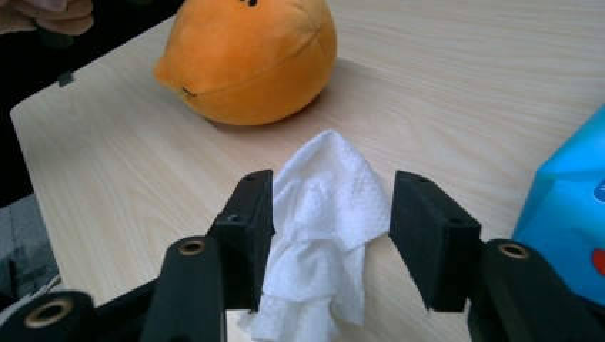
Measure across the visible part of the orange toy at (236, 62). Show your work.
True size ≈ 14.4 cm
Edges: (157, 62), (333, 62)
Size in the image = 333 - 157 = 176 px
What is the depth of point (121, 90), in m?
0.395
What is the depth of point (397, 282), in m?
0.159
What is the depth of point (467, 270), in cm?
7.2
